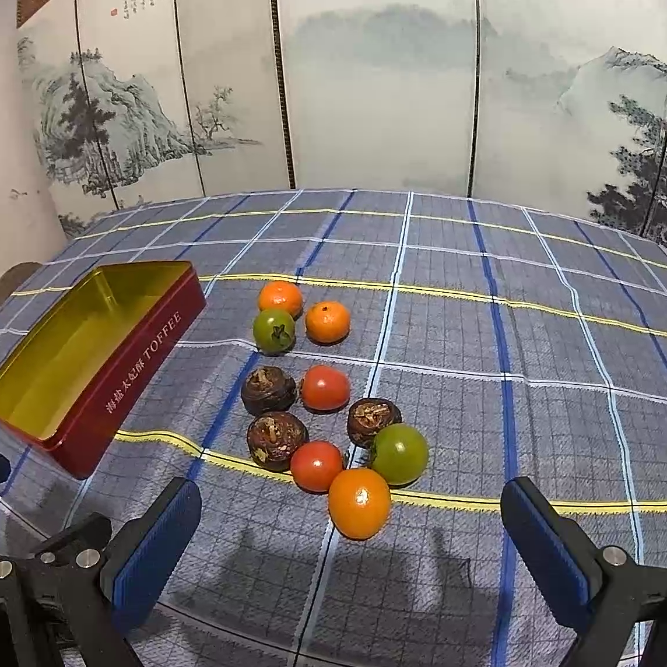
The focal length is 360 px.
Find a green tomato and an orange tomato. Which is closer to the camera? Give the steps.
Green tomato: at (400, 449), depth ≈ 19.7 cm
Orange tomato: at (329, 318), depth ≈ 29.2 cm
Compare the depths: 19.7 < 29.2
Answer: green tomato
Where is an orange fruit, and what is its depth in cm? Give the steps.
Location: (358, 494)
Endpoints: (327, 503), (390, 503)
Apparent size = 390 - 327 = 63 px
Physical size ≈ 3.4 cm
Distance from the camera = focal length * physical size / apparent size = 360 * 3.4 / 63 = 19.4 cm
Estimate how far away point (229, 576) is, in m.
0.175
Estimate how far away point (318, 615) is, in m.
0.161
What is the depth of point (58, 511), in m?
0.195
